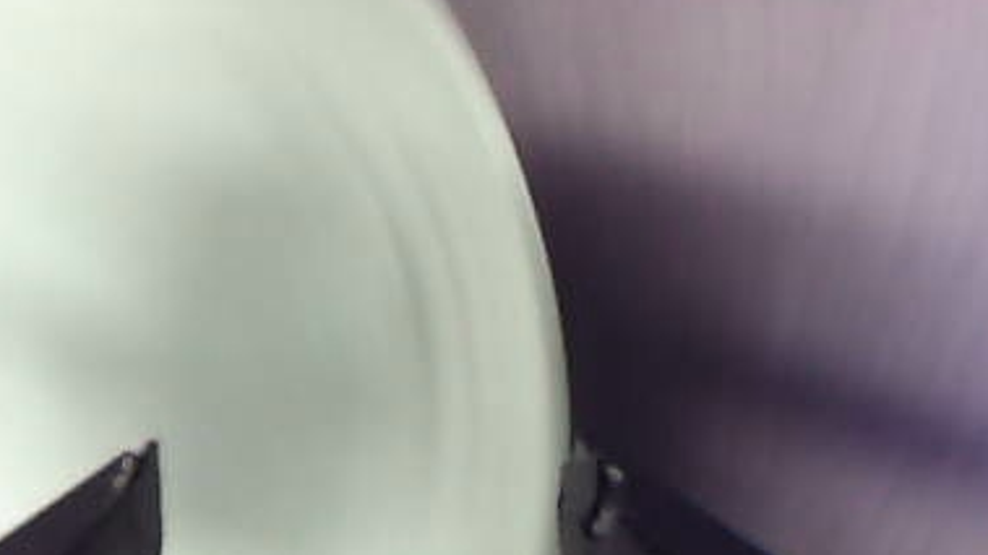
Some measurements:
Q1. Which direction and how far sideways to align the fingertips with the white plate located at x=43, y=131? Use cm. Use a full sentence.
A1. The off-center distance of the white plate located at x=43, y=131 from the gripper centerline is 5.9cm left.

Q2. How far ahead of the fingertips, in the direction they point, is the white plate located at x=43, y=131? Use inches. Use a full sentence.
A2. Looking down the gripper's axis, the fingertips are behind the white plate located at x=43, y=131 by 4.0in.

